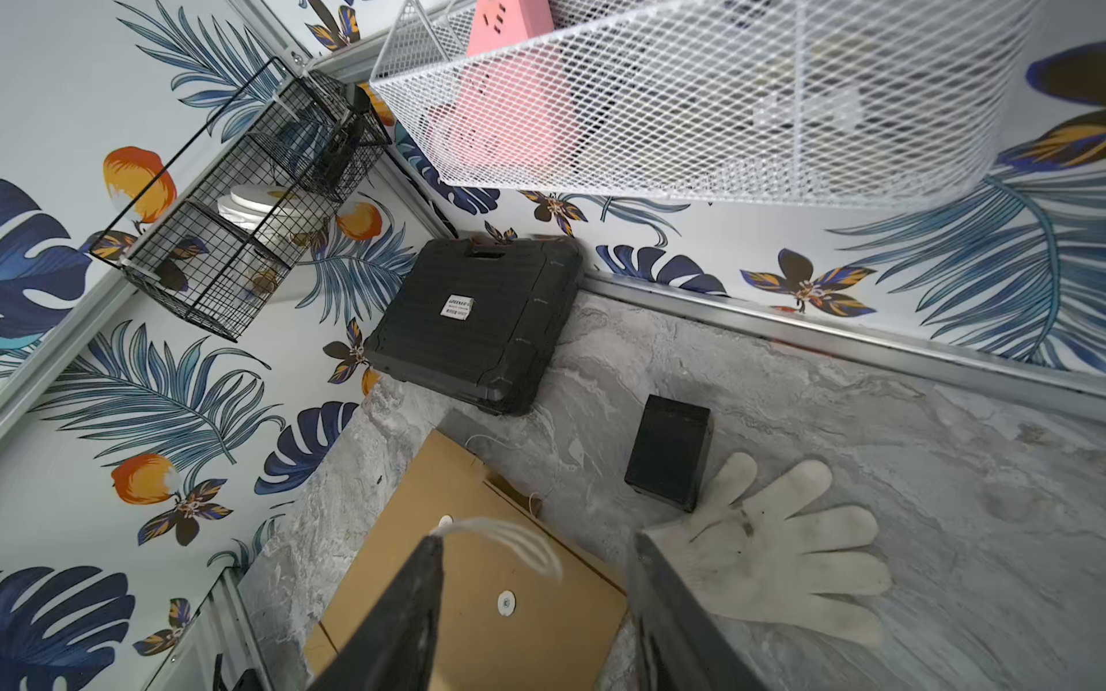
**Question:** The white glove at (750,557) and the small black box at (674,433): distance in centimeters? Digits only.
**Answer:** 12.8

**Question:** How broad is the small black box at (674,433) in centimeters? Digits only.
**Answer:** 7.4

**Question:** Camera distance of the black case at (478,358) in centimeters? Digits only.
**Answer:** 58.2

